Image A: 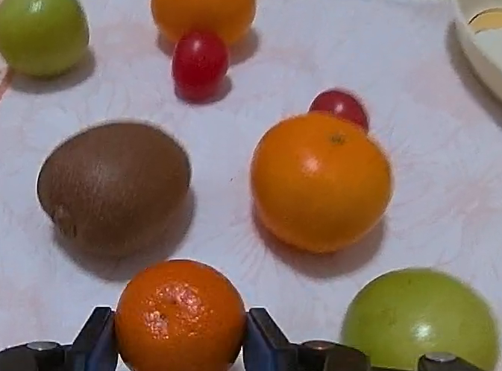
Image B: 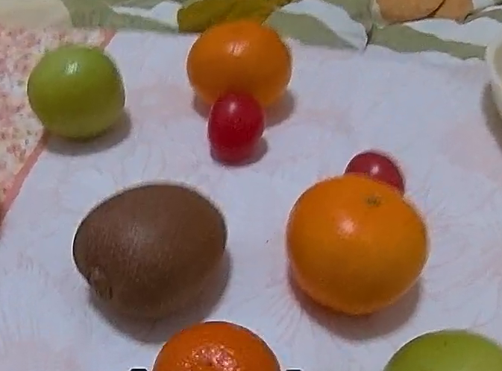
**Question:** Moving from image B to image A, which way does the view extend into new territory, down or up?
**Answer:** down

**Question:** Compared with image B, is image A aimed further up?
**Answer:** no

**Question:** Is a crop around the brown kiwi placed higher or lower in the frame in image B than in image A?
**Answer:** lower

